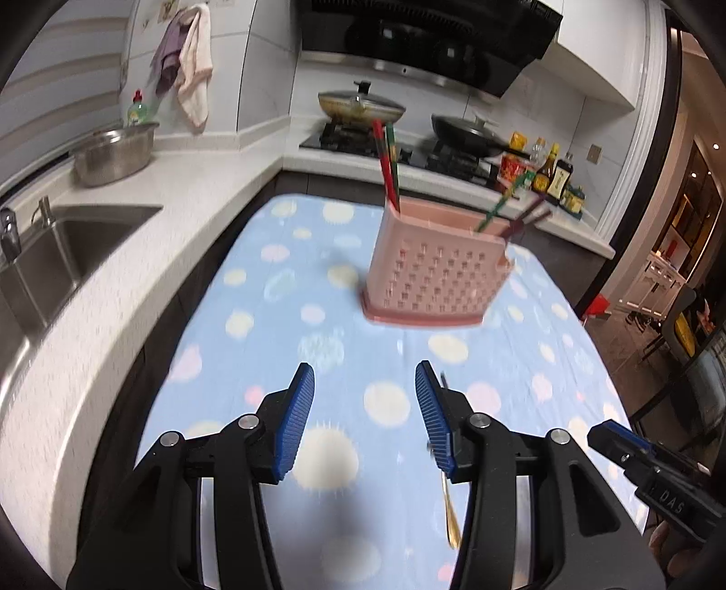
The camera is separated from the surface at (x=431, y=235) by 27.5 cm.
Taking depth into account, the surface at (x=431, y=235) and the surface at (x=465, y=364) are 16.8 cm apart.
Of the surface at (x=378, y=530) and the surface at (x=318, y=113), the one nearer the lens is the surface at (x=378, y=530).
